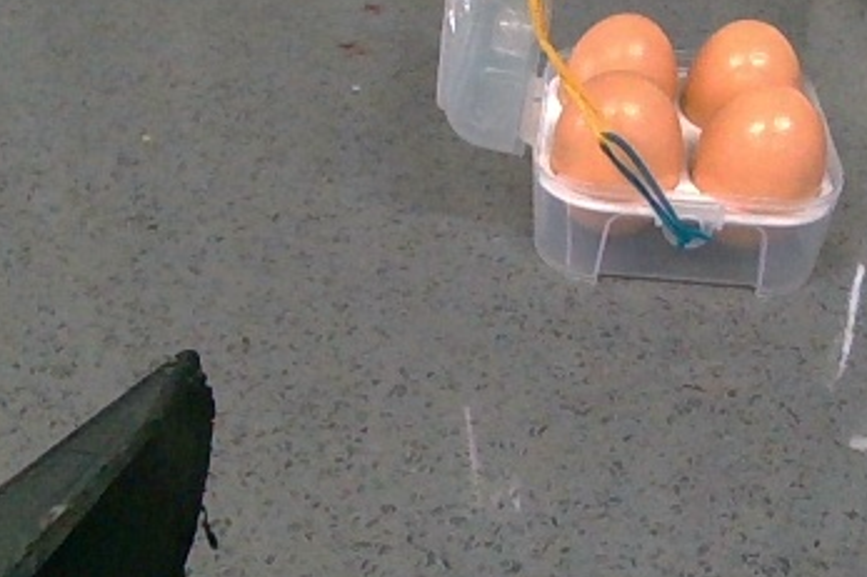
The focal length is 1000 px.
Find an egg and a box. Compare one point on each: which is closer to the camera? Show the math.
Egg: pixel (748, 53), depth ≈ 34.5 cm
Box: pixel (493, 88), depth ≈ 30.1 cm
Depths: 30.1 < 34.5
Closer: box
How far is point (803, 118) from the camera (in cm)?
31.0
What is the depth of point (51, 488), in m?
0.077
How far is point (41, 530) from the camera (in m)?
0.072
